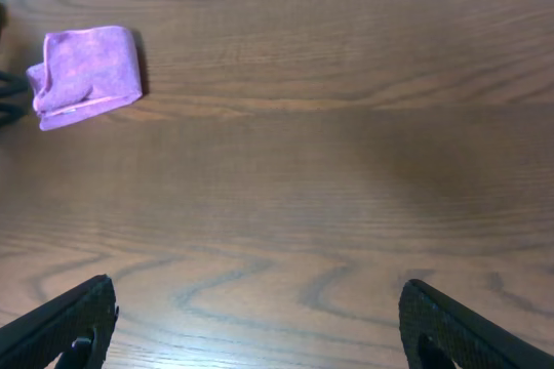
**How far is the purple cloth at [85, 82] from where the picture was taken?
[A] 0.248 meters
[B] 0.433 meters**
B

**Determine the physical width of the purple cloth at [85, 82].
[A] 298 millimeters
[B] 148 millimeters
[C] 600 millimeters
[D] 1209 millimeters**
B

